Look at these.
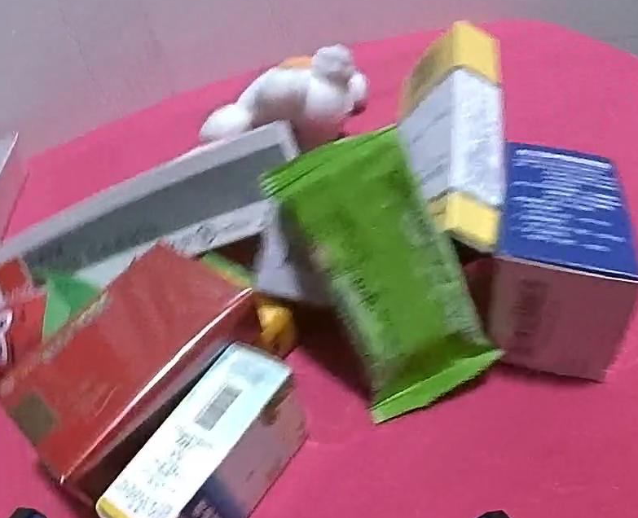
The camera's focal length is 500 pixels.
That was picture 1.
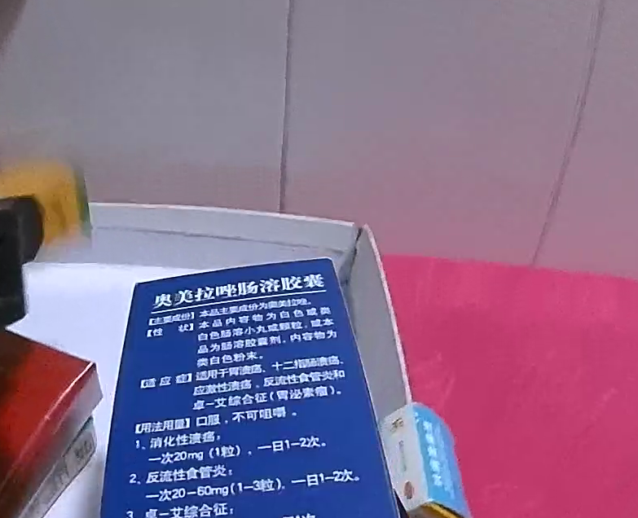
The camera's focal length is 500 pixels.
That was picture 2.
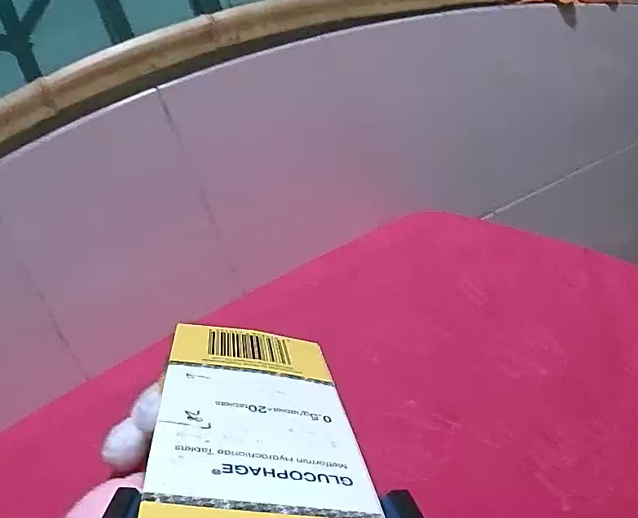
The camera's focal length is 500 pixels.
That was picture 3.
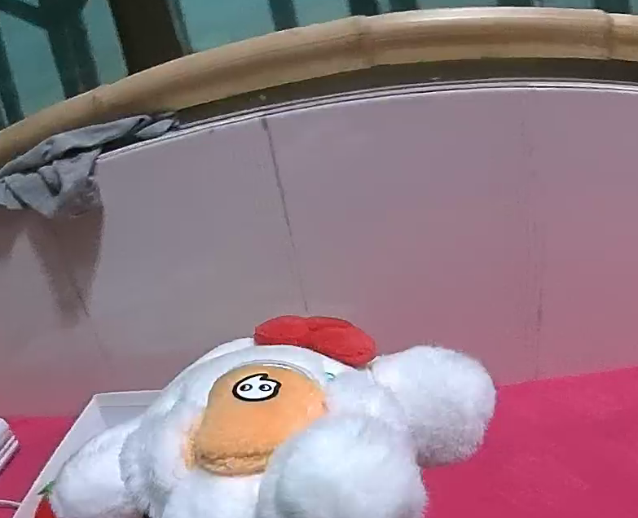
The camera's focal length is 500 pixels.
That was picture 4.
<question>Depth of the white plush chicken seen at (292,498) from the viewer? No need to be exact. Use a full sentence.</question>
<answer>The white plush chicken seen at (292,498) sits 6 cm from the camera.</answer>
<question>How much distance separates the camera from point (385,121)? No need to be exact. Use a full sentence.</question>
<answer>Relative to the camera, point (385,121) sits at a depth of 35 cm.</answer>
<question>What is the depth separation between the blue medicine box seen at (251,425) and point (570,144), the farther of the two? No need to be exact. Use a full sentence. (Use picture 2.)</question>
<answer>Along the optical axis, point (570,144) is offset behind the blue medicine box seen at (251,425) by 23 cm.</answer>
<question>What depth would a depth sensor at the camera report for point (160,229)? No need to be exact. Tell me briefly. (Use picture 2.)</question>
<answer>The depth of point (160,229) is 29 cm.</answer>
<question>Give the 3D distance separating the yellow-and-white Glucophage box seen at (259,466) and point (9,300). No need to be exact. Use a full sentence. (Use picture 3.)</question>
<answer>The distance separating the yellow-and-white Glucophage box seen at (259,466) and point (9,300) is roughly 43 cm.</answer>
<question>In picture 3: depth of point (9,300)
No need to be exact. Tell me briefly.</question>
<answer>The depth of point (9,300) is 43 cm.</answer>
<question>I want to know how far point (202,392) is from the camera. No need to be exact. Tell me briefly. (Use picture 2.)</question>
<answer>The depth of point (202,392) is 9 cm.</answer>
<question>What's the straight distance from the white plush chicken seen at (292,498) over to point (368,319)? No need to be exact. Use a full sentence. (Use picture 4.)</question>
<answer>In the real scene, the white plush chicken seen at (292,498) and point (368,319) are separated by 34 cm, point to point.</answer>
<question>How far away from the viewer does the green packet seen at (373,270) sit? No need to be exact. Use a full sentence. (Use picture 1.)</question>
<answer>The camera is separated from the green packet seen at (373,270) by 16 cm.</answer>
